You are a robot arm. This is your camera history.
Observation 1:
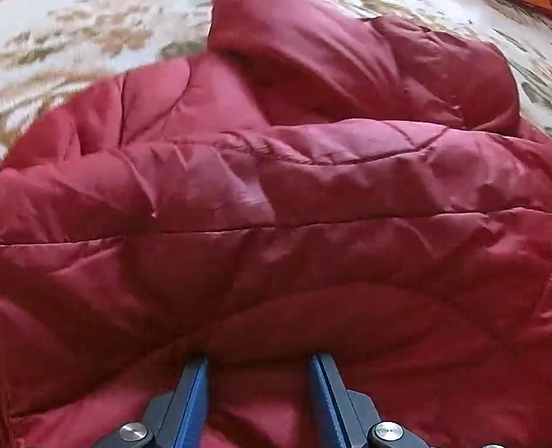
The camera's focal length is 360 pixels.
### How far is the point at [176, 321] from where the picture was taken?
About 10.4 centimeters.

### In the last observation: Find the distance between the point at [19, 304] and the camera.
About 8.9 centimeters.

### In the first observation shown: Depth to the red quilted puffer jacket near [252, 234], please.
About 10.3 centimeters.

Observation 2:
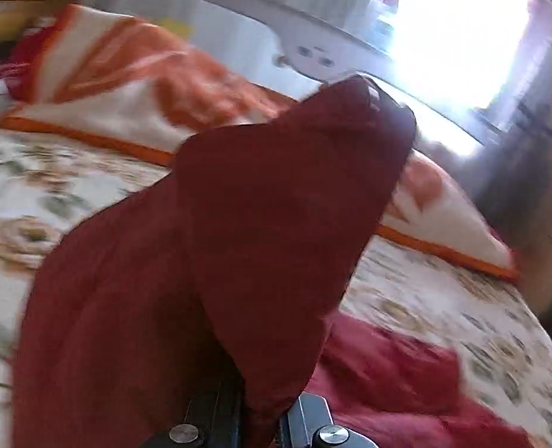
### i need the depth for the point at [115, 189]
About 50.5 centimeters.

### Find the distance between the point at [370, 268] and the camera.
About 68.7 centimeters.

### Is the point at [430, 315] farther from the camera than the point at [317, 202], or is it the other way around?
The point at [430, 315].

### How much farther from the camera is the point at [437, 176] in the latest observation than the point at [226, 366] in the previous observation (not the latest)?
100.2 centimeters.

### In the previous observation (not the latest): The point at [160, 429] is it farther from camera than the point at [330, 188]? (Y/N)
N.

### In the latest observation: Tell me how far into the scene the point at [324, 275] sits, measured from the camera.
About 8.6 centimeters.

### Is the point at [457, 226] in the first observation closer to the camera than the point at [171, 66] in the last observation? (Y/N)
Y.

